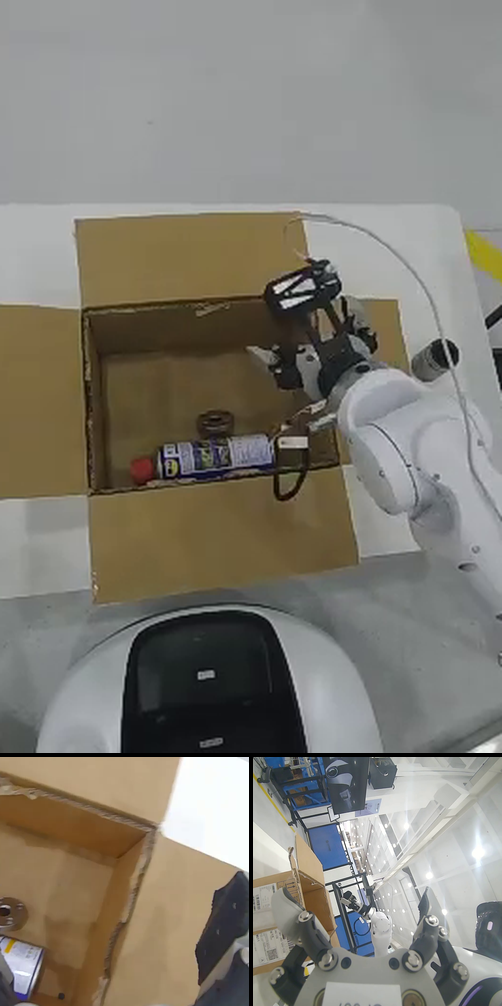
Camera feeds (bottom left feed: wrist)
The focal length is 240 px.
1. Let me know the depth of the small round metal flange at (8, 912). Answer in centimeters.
~30.9 centimeters
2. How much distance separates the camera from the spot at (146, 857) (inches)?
~8.4 inches
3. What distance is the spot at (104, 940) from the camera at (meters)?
~0.254 meters
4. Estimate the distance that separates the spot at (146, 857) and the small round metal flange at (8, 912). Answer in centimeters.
~21.4 centimeters
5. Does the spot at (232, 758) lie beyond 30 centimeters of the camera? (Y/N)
Y
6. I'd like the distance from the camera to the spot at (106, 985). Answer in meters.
~0.199 meters
